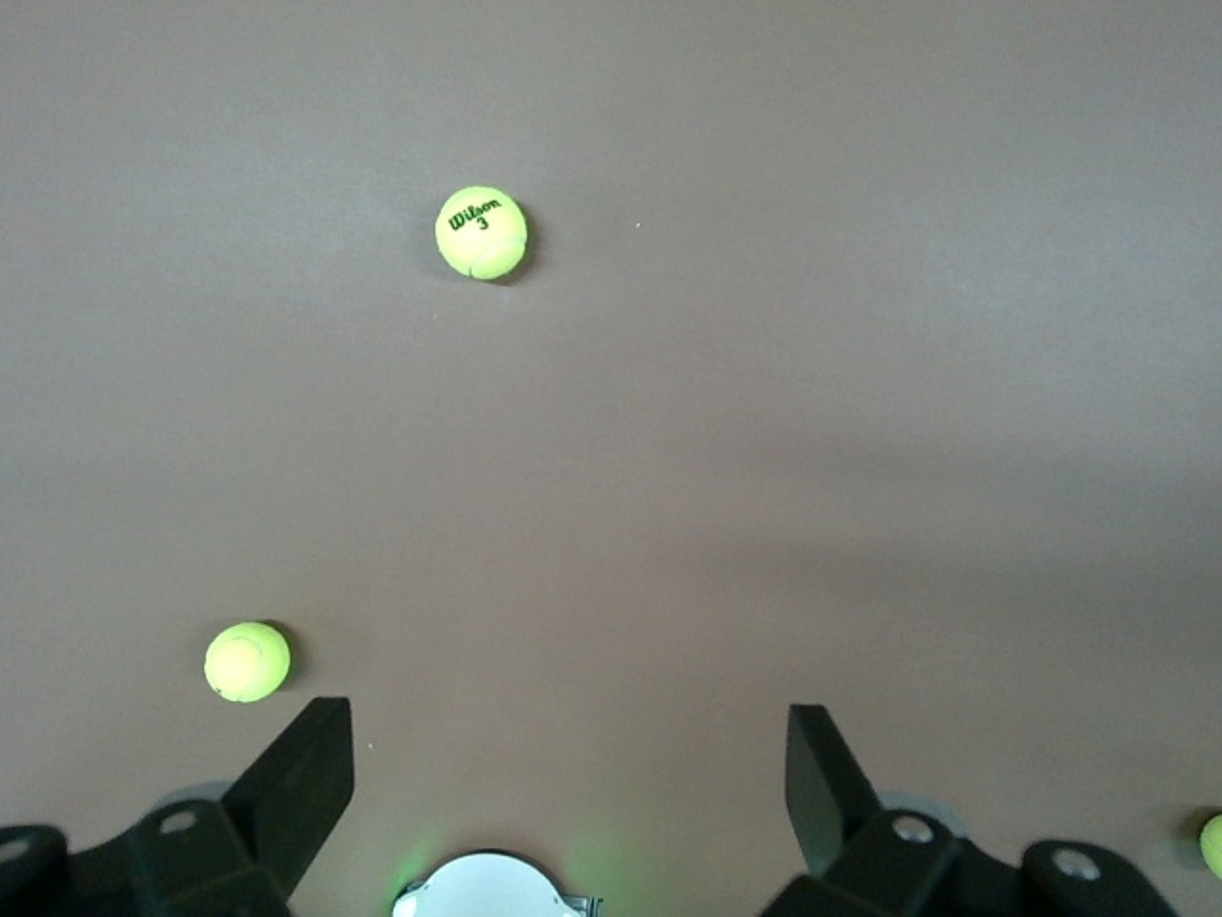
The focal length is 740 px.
Quick check: width of the ball at (482, 224)? I need it in centimetres. Tell me briefly.
Answer:
I'd say 6.6 cm.
What's the distance from my viewpoint to the ball at (482, 224)? I need it in centimetres. Tell me briefly.
Answer:
Looks like 54.5 cm.
